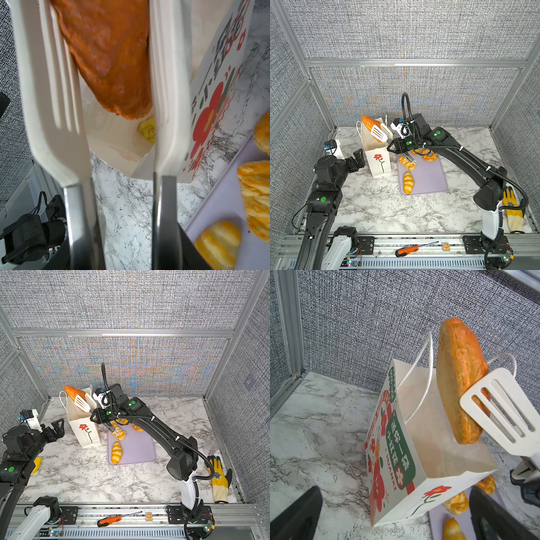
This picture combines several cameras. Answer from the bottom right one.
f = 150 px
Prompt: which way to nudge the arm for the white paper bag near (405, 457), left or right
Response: right

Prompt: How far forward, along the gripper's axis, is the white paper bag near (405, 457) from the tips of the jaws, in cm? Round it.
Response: 8

